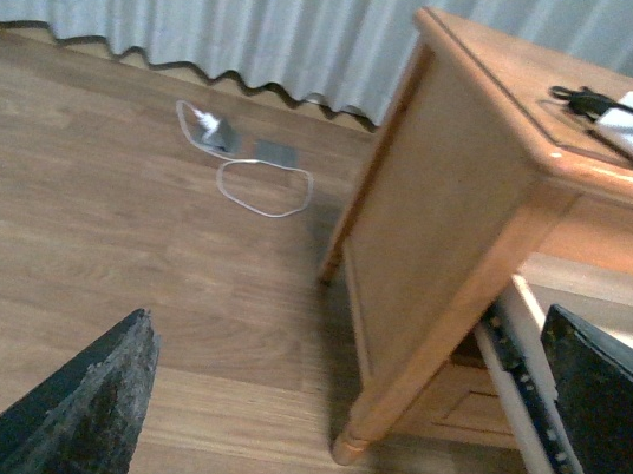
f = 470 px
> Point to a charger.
(630, 126)
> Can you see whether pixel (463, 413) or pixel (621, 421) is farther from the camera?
Pixel (463, 413).
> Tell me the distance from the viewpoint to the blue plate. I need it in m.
I can't tell, because I don't see any blue plate.
